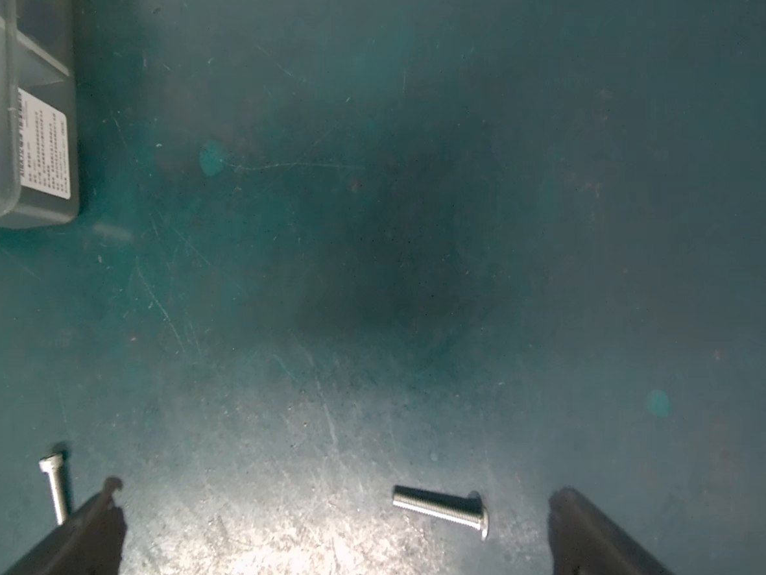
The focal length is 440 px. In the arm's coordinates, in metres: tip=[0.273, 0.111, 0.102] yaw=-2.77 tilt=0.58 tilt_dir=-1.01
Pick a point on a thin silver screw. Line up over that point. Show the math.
Thin silver screw: at (440, 511)
Spot straight below the gripper: (353, 415)
Gap right in the picture ≈ 0.035 m
Gap up in the picture ≈ -0.035 m
Picture right, in the arm's axes = (cos(yaw), sin(yaw)) = (cos(-2.77), sin(-2.77)) = (-0.932, -0.363)
Picture up, in the arm's axes = (-sin(yaw), cos(yaw)) = (0.363, -0.932)
Move = gap right × picture right + gap up × picture up = 0.035 × (-0.932, -0.363) + (-0.035) × (0.363, -0.932) = (-0.045, 0.020) m
New position = tip + move = (0.273, 0.111) + (-0.045, 0.020) = (0.228, 0.131) m
Distance to move = √((-0.045)² + 0.020²) = 0.049 m
Lined up before moving (within 0.02 m)? 0.049 ≥ 0.02, so no
